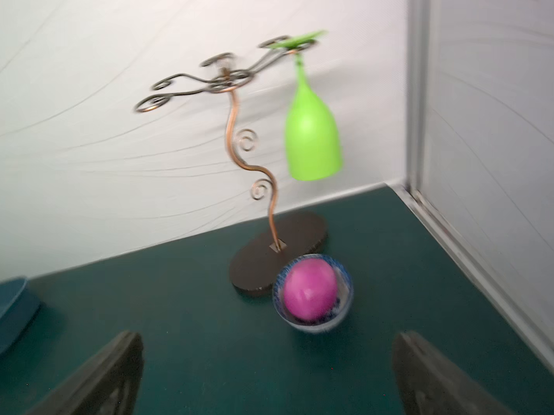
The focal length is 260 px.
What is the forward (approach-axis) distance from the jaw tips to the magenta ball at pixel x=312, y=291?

8.2 in

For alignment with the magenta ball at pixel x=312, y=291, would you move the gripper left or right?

Right

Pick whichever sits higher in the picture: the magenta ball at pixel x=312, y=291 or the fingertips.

The magenta ball at pixel x=312, y=291

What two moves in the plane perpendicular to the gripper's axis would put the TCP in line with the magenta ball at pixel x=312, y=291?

2.7 in right, 7.0 in down

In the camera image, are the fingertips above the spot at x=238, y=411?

Yes

